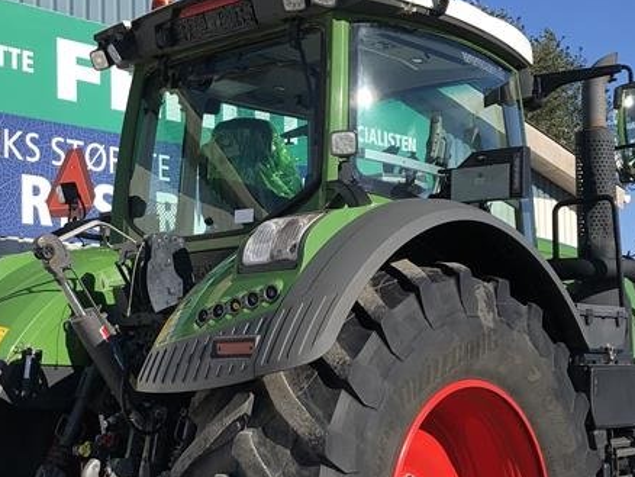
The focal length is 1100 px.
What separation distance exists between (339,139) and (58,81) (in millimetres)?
3706

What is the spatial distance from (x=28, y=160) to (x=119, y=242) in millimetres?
2602

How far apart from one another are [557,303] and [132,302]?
1.51 meters

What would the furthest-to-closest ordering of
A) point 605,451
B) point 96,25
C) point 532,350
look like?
point 96,25 > point 605,451 > point 532,350

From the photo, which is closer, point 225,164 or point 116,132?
point 225,164

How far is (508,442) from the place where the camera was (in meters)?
3.68

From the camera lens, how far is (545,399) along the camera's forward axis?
3.65 m

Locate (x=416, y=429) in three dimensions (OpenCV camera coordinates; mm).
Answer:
(312, 601, 3417)

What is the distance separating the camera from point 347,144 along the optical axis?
3.72m

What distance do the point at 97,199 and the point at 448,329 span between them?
4.13 metres

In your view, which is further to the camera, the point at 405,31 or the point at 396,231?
the point at 405,31

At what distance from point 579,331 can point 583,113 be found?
1289 mm

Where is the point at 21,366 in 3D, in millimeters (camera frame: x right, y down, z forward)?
(-1000, 431, 3666)

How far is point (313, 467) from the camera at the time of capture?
2.84m

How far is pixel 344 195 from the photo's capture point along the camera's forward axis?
3.68 m

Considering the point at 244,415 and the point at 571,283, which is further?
the point at 571,283

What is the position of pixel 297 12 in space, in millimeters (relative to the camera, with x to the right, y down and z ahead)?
(-67, -763, 3790)

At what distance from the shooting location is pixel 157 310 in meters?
3.53

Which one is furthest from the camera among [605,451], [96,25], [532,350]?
[96,25]

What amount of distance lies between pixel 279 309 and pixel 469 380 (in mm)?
762

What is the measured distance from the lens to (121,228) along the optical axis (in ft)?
14.8

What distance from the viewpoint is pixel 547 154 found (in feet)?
37.0

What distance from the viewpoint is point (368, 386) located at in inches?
117
